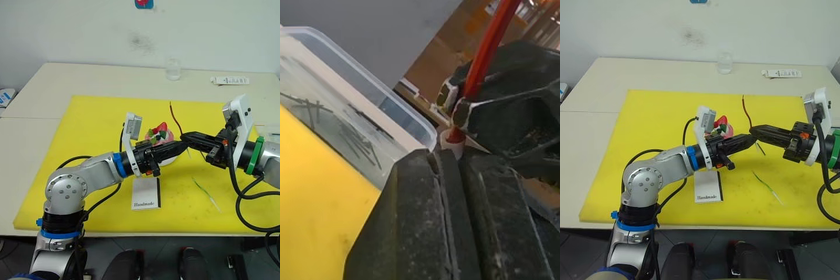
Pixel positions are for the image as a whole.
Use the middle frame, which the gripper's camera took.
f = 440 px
Q: Depth estimate for point (x=459, y=206), please. Answer in a sentence.
A: Measured from the camera, point (x=459, y=206) is 7.1 cm away.
Q: What's the camera depth reading for point (x=457, y=144)? Answer in a sentence.
A: The range from the camera to point (x=457, y=144) is 9.0 cm.
Q: How far away does point (x=426, y=130) sit from the point where this was shot? Answer in a sentence.
A: From the lens, point (x=426, y=130) is about 53.2 cm away.
Q: I need to know which is nearer the camera, point (x=437, y=154) or point (x=331, y=167). Answer in a sentence.
A: Weighing point (x=437, y=154) against point (x=331, y=167) for camera distance, the nearer is point (x=437, y=154).
Q: Estimate depth: point (x=435, y=156). Answer in a sentence.
A: Seen from the camera, point (x=435, y=156) lies at a depth of 8.1 cm.
Q: Does point (x=295, y=164) sit beyond the 20 cm mark from the camera? True or false?
A: true
